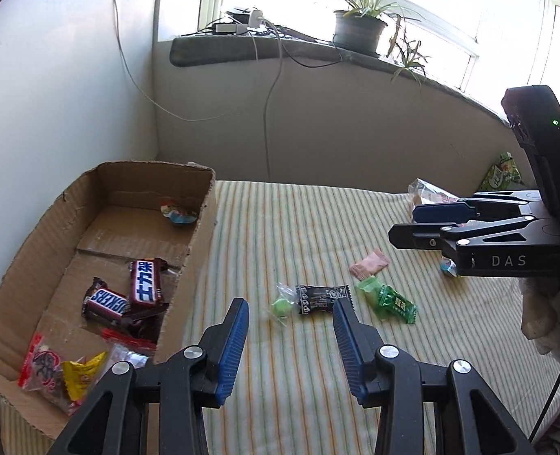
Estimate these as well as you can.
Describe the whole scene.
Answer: A striped table holds several small wrapped items, with an open cardboard box of colorful packets on the left. Black gripper fingers reach in from the bottom, and another black gripper is visible on the right. Behind the table are a pale partition, a potted plant and bright windows.
How far off is the small green candy at x=280, y=308 from whoever took this picture? (Unit: centimetres)
Answer: roughly 19.6 cm
Between the black sachet at x=322, y=294 and the plant pot at x=359, y=31, what's closest to the camera?
Answer: the black sachet
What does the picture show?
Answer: Black gripper fingers over a striped table with small wrapped items and an open cardboard box of packets.
Please tell me whether the cardboard box at x=204, y=210 or the point at x=179, y=214 is farther from the camera.
Answer: the point at x=179, y=214
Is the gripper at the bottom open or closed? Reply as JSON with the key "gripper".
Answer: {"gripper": "open"}
